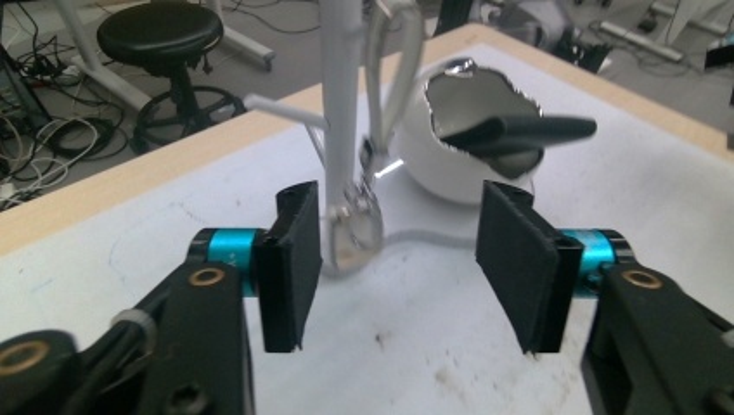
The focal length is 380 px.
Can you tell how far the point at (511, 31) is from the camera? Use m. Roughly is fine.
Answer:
1.87 m.
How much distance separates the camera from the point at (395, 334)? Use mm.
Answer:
283 mm or so.
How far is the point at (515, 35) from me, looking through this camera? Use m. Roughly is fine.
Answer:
Roughly 1.86 m.
